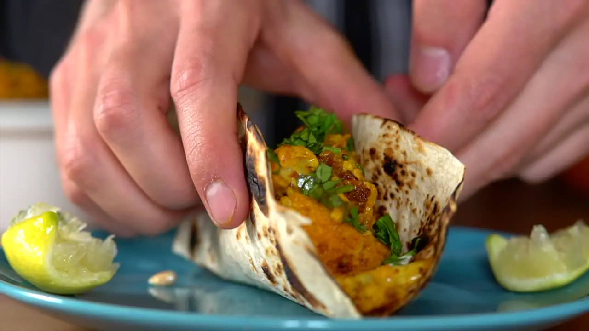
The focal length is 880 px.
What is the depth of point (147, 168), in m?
0.366
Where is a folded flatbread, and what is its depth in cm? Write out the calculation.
Position in the image: (342, 234)
Edges: (172, 248), (460, 190)
Apparent span = sqrt((460 - 172)^2 + (248 - 190)^2) = 294 px
Physical span: about 10.5 cm
Distance = focal length * physical span / apparent span = 880 * 10.5 / 294 = 31.4 cm
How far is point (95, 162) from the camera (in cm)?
37.7
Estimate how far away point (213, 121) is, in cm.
33.1
